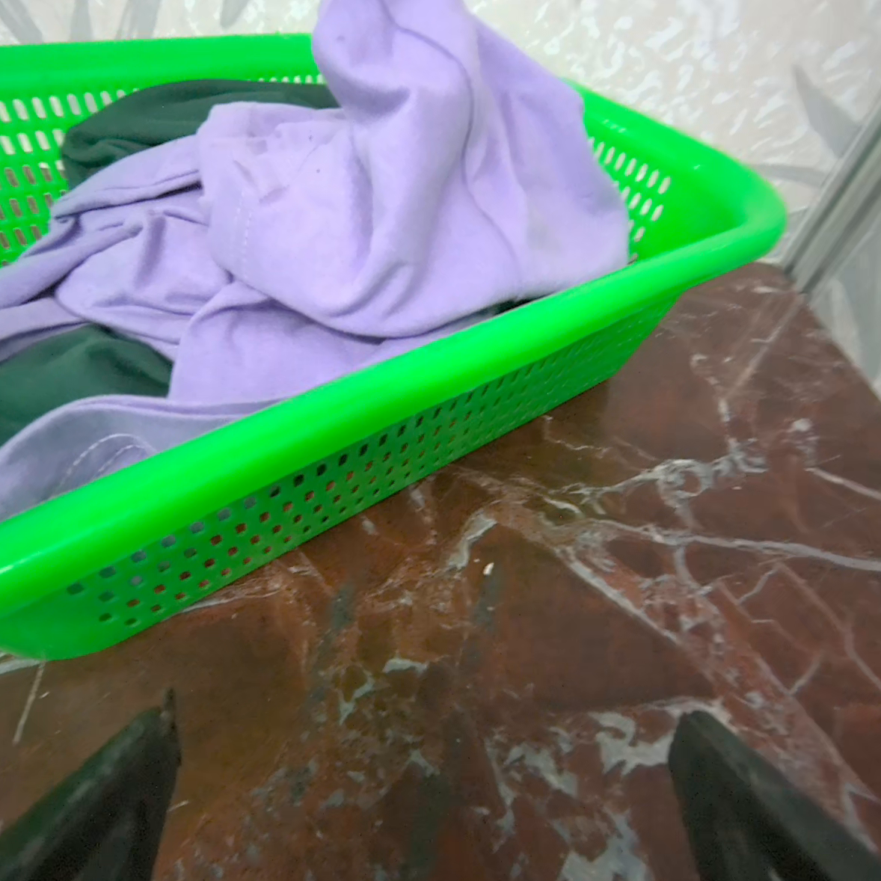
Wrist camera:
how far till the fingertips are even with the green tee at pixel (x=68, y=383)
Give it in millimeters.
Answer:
roughly 95 millimeters
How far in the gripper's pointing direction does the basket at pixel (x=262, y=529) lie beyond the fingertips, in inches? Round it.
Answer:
roughly 3 inches
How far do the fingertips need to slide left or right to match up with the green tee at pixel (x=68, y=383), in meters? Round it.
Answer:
left: 0.11 meters
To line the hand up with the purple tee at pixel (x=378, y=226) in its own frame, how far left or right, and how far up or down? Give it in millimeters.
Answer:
left: 10 millimeters and up: 74 millimeters
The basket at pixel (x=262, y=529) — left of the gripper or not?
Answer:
yes
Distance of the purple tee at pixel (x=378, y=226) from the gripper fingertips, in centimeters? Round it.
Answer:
roughly 13 centimeters
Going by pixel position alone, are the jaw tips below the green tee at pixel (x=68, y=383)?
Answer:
yes
